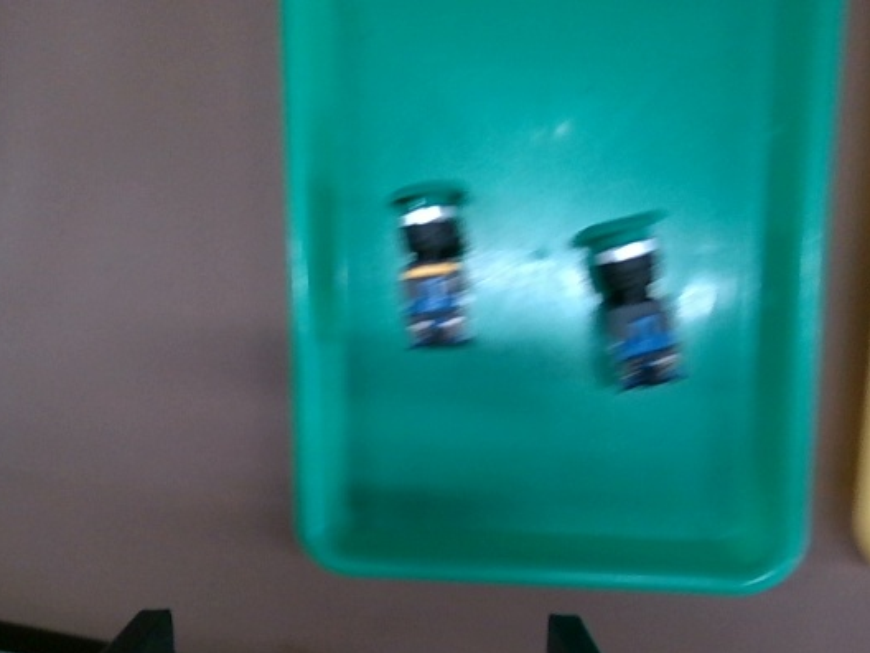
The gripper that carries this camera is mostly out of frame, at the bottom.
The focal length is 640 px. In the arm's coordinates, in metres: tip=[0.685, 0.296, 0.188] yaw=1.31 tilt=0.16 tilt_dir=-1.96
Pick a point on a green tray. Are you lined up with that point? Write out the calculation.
Green tray: at (486, 460)
Spot straight below the gripper: (440, 475)
Error right in the picture ≈ 0.025 m
Error up in the picture ≈ 0.008 m
Picture right, in the arm's axes = (cos(yaw), sin(yaw)) = (cos(1.31), sin(1.31)) = (0.258, 0.966)
Picture up, in the arm's axes = (-sin(yaw), cos(yaw)) = (-0.966, 0.258)
Move = error right * picture right + error up * picture up = 0.025 * (0.258, 0.966) + 0.008 * (-0.966, 0.258) = (-0.001, 0.026) m
Goal = tip + move = (0.685, 0.296) + (-0.001, 0.026) = (0.684, 0.322) m
Length of the move = sqrt((-0.001)^2 + 0.026^2) = 0.026 m
Lined up (within 0.02 m)? 0.026 >= 0.02, so no
